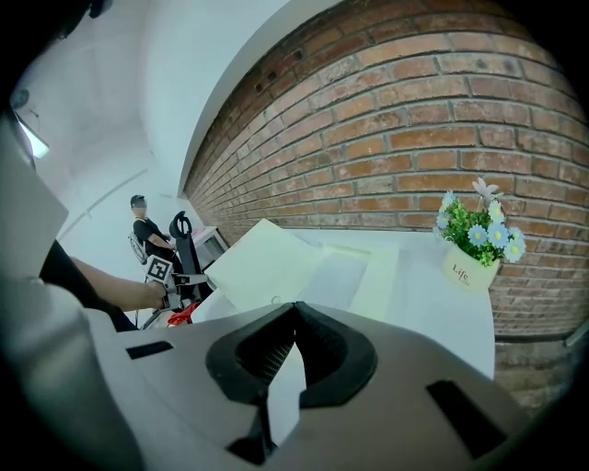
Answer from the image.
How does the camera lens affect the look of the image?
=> It gives a fisheye view with curved lines and dark corners.
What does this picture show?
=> A wide-angle view from a gripper shows a white table against a brick wall, with a pale open box-like item and a pot of artificial-looking flowers on it, and people off to the left.
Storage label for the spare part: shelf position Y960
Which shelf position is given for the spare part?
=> Y960
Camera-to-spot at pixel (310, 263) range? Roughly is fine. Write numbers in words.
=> four hundred fifty-four millimetres
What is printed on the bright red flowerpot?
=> The pot is not red but a pale cream colour, and it reads "Life".
